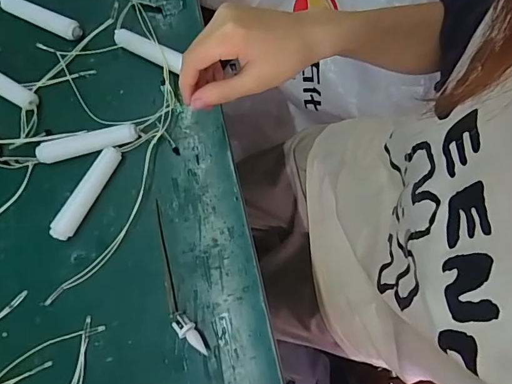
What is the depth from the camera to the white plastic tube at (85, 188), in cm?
37.0
